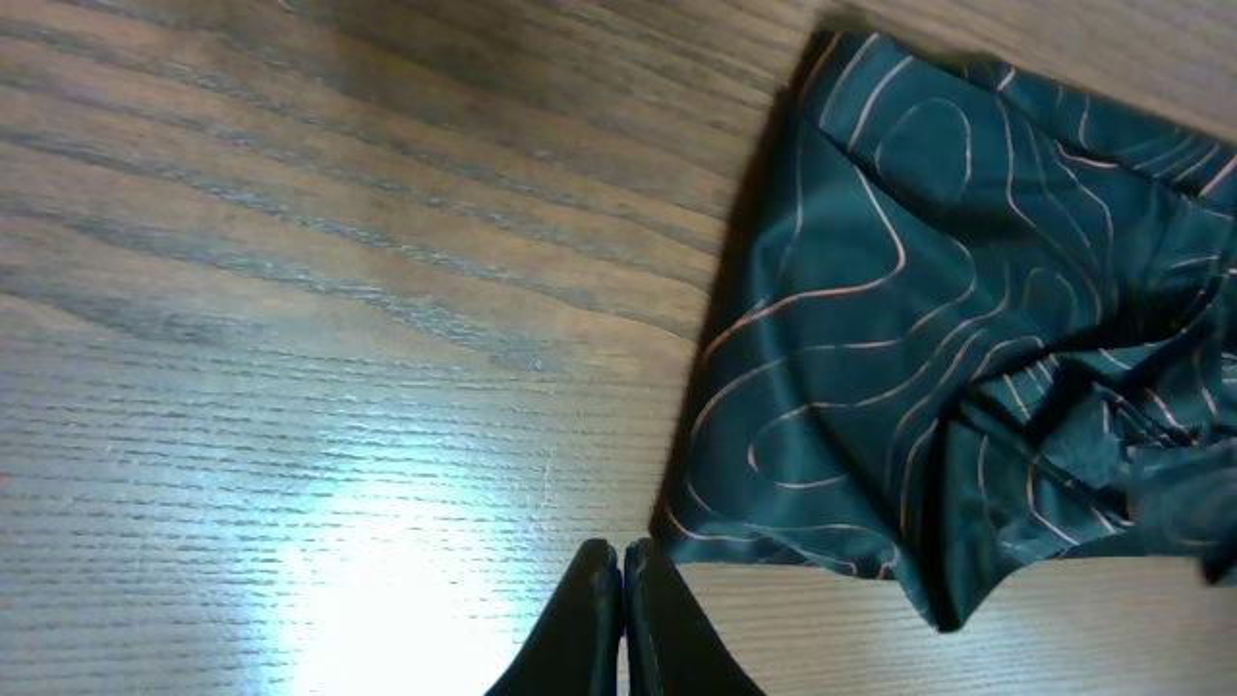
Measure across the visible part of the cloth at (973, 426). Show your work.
Real span ≈ 20.7 cm
Edges: (924, 615), (1063, 87)
Span in the image = √((1063 − 924)² + (615 − 87)²) = 546 px
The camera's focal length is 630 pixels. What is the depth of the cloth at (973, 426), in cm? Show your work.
Depth = focal length × real span ÷ span in the image = 630 × 20.7 ÷ 546 = 23.9 cm
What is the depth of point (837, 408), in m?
0.22
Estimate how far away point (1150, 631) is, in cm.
33.3
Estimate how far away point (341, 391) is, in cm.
16.4
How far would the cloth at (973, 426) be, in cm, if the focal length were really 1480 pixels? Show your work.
Depth = focal length × real span ÷ span in the image = 1480 × 20.7 ÷ 546 = 56.1 cm
